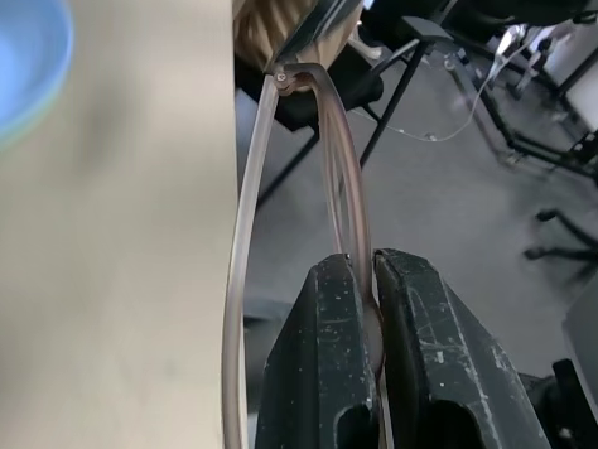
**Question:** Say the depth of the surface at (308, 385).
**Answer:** 0.062 m.

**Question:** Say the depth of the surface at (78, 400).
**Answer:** 0.173 m.

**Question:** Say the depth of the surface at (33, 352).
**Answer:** 0.175 m.

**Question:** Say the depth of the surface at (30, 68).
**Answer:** 0.240 m.

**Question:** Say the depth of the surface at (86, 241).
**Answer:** 0.210 m.

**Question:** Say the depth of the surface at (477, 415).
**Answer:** 0.058 m.

